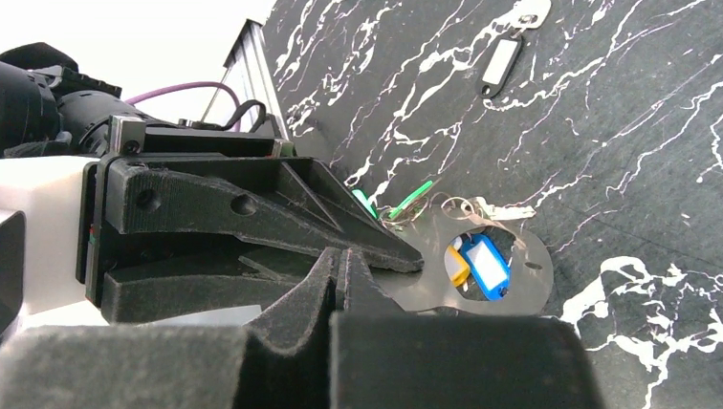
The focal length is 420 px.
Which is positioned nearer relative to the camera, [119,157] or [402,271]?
[119,157]

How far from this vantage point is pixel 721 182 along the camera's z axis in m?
0.184

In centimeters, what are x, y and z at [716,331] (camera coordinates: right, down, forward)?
(15.3, 5.4, 17.5)

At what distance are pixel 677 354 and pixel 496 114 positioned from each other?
17.0 cm

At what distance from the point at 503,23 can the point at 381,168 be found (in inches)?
5.74

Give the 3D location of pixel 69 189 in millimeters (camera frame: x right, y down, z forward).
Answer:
(-102, -5, 144)

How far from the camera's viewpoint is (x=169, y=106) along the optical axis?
0.719 m

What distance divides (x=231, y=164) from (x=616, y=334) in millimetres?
200

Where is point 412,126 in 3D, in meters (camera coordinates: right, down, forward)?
(0.042, -0.064, 0.343)

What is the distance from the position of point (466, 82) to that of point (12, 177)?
271mm

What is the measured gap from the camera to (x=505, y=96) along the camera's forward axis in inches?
11.00

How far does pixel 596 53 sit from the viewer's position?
0.781ft

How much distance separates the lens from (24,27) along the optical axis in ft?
1.870

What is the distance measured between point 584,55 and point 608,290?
136 mm

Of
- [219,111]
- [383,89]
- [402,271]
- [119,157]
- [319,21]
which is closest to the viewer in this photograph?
[119,157]

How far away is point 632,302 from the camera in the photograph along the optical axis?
20.1 centimetres

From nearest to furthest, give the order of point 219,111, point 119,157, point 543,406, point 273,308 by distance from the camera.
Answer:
point 543,406 → point 273,308 → point 119,157 → point 219,111

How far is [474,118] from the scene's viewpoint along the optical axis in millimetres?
295

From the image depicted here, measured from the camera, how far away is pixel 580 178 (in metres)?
0.231

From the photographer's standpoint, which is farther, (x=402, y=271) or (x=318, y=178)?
(x=318, y=178)

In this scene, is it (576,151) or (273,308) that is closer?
(273,308)

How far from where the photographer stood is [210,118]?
71.7 centimetres

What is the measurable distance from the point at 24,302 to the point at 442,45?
31.0 centimetres
